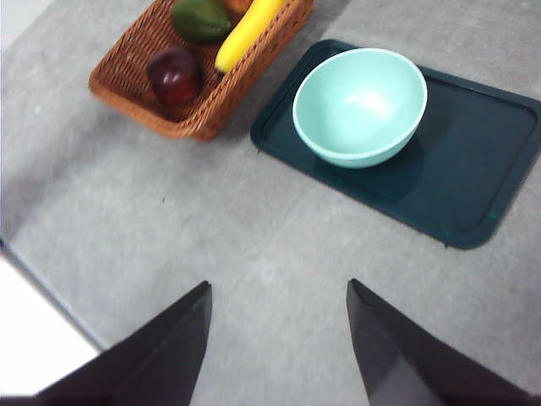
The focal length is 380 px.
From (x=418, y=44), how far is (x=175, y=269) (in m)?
0.363

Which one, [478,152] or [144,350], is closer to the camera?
[144,350]

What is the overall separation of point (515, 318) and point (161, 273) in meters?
0.322

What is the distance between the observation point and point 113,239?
1.430 ft

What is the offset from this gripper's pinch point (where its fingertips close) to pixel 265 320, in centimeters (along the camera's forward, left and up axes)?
(22.5, 1.1, -7.9)

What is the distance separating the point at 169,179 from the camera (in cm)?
45.0

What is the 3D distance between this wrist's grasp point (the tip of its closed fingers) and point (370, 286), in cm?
23.2

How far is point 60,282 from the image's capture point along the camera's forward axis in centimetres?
43.2

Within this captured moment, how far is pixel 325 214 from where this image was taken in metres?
0.377

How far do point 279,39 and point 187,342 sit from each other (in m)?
0.422

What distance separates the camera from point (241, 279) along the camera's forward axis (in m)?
0.372

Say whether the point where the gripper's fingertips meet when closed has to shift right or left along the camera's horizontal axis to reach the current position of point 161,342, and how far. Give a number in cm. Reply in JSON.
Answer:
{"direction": "left", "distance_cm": 2.6}

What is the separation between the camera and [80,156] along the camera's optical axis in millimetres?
508

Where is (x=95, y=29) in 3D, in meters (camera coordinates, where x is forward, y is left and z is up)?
(0.620, 0.295, 0.280)

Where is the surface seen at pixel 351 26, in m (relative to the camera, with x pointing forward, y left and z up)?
(0.468, -0.090, 0.214)

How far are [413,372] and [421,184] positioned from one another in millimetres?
308

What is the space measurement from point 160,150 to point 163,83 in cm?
8.2

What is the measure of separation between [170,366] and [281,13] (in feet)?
1.350

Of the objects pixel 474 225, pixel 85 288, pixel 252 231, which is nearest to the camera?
pixel 474 225

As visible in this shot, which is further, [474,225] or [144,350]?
[474,225]

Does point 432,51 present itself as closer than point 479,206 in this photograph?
No

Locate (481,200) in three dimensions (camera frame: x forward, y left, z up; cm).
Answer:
(33.6, -17.9, 0.2)

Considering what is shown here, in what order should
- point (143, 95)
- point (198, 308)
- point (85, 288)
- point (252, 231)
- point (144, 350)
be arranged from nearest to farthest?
point (144, 350), point (198, 308), point (252, 231), point (85, 288), point (143, 95)

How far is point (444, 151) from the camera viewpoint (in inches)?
14.37

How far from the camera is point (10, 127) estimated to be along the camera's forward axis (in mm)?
577

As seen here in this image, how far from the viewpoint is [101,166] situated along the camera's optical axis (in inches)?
19.29

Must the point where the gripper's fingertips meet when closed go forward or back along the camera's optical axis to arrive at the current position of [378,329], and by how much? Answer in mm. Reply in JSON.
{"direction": "back", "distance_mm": 32}
